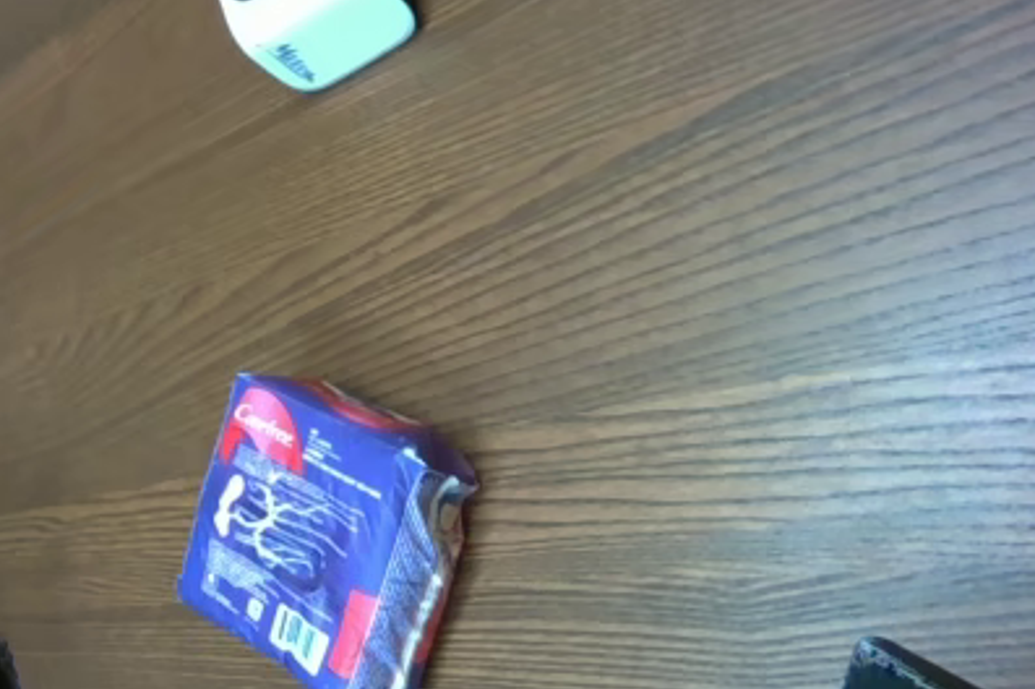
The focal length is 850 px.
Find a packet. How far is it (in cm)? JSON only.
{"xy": [324, 541], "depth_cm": 36.1}
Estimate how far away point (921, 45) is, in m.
0.306
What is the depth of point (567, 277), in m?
0.379
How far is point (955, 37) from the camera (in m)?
0.300
